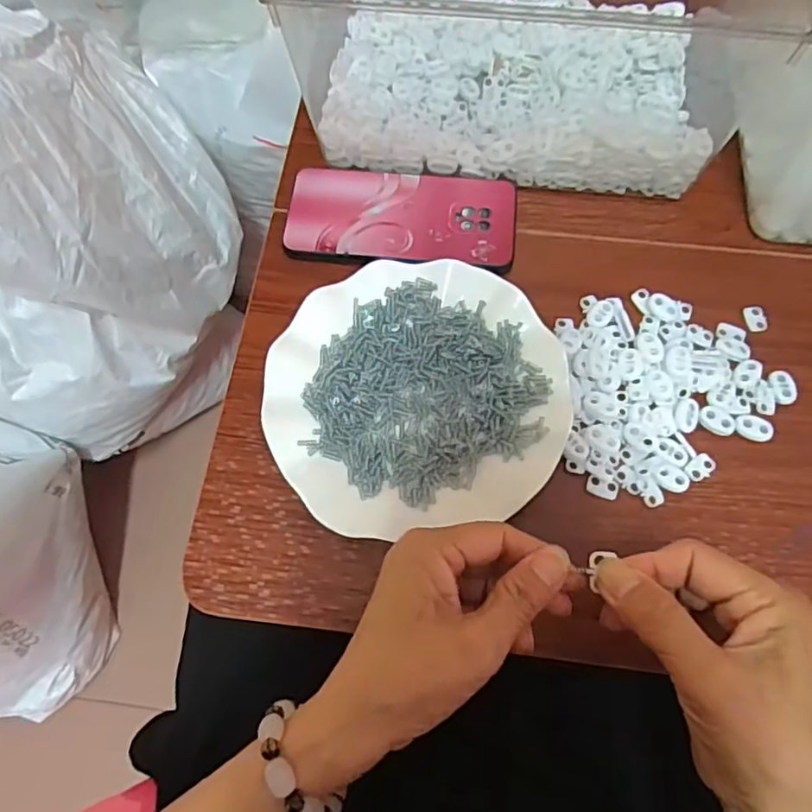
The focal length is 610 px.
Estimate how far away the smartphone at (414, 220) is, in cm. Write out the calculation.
Edges: (289, 208), (516, 228)
True span across the line of sight ≈ 16.5 cm
Apparent span = √((516 - 289)² + (228 - 208)²) = 228 px
Depth = focal length × true span / apparent span = 610 × 16.5 / 228 = 44.1 cm
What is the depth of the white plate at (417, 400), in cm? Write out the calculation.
Edges: (260, 406), (573, 404)
True span across the line of sight ≈ 19.7 cm
Apparent span = √((573 - 260)² + (406 - 404)²) = 313 px
Depth = focal length × true span / apparent span = 610 × 19.7 / 313 = 38.4 cm
